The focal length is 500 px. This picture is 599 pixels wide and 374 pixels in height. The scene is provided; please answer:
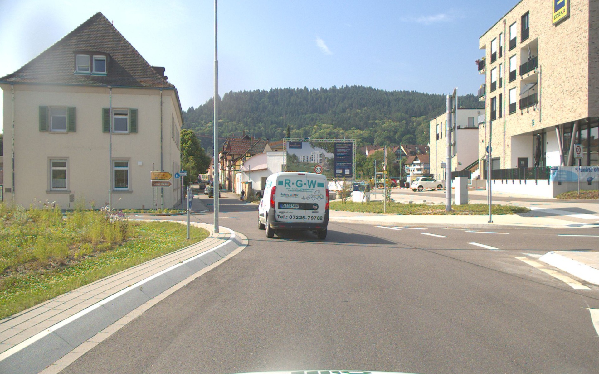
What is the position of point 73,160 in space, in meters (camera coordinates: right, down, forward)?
(-16.58, -1.58, 36.13)

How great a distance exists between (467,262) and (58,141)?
109 feet

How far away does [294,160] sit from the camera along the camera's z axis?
44.7m

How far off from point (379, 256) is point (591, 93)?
32.2 m

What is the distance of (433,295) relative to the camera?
7224mm

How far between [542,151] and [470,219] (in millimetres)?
34537

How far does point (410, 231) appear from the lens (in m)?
17.8

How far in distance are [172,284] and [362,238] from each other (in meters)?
8.66

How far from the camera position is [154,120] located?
37.3m

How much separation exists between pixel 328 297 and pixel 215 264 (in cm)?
316

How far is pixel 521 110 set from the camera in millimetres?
48200

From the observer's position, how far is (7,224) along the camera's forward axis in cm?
1552

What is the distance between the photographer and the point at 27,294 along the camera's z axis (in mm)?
6693

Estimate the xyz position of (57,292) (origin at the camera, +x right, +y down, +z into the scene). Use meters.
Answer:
(-2.99, 1.26, 6.11)

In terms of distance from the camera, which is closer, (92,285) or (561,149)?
(92,285)

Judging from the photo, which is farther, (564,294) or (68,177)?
(68,177)

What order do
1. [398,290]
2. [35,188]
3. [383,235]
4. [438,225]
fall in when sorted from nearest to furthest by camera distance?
[398,290] < [383,235] < [438,225] < [35,188]

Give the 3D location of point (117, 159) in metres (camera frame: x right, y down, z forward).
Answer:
(-13.63, -1.69, 36.79)

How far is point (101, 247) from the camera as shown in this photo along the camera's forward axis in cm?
1106

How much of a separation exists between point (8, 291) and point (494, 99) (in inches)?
2219

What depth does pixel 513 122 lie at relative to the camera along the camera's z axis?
50289mm

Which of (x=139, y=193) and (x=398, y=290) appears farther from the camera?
(x=139, y=193)

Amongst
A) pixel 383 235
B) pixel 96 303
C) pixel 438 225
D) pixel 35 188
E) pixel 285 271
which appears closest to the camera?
pixel 96 303
